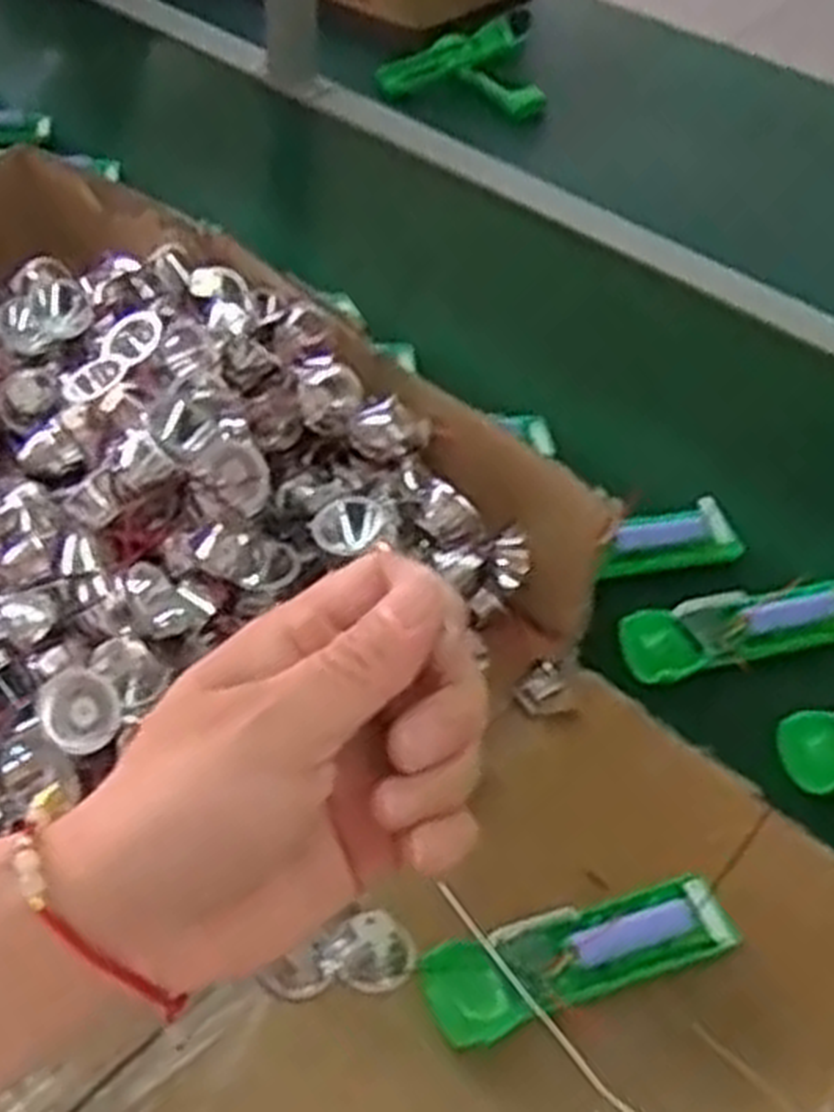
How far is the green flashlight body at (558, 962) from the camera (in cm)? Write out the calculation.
Edge pixels: (428, 1010), (716, 898)
Real size ≈ 16.7 cm
Apparent size = √((716 − 428)² + (1010 − 898)²) = 309 px
Focal length ≈ 1180 px
Distance = focal length × real size ÷ apparent size = 1180 × 16.7 ÷ 309 = 63.8 cm
